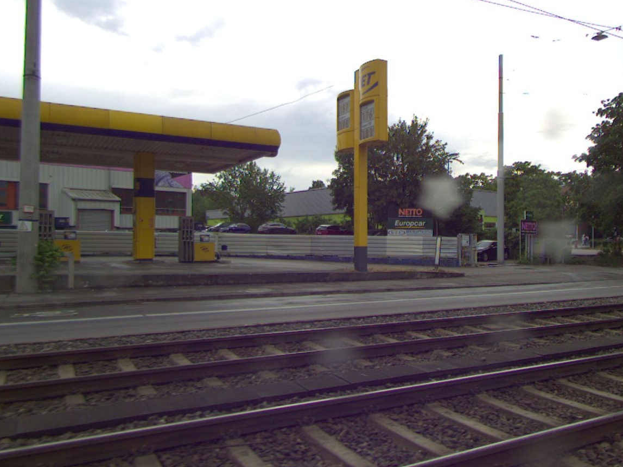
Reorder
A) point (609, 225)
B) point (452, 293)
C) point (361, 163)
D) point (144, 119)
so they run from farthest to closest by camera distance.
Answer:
point (609, 225), point (361, 163), point (144, 119), point (452, 293)

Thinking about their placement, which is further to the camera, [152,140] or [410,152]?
[410,152]

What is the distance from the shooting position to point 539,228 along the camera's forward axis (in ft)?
131

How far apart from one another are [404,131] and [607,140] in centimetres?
1898

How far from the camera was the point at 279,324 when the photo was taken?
9.34m

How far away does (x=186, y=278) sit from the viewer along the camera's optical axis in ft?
58.8

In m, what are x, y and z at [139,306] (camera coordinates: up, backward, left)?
(-1.75, -13.57, 4.24)

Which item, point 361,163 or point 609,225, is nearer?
point 361,163

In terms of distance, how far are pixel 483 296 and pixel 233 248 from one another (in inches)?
734

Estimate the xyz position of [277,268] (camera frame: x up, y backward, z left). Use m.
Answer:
(-1.36, -21.89, 1.37)

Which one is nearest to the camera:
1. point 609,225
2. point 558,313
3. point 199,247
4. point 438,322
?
point 438,322

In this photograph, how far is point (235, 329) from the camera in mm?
9026

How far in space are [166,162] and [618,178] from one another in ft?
114

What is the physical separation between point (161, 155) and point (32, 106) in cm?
835

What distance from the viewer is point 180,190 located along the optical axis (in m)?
47.1

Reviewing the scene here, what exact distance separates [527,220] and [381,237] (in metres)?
12.5

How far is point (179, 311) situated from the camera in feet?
42.5

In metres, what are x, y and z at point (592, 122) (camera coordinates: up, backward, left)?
(7.82, -37.90, -20.55)

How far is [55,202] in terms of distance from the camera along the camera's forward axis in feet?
135

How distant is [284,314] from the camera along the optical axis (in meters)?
11.6

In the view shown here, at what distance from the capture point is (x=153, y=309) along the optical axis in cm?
1290

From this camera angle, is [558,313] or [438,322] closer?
[438,322]

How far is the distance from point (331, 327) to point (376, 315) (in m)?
1.45
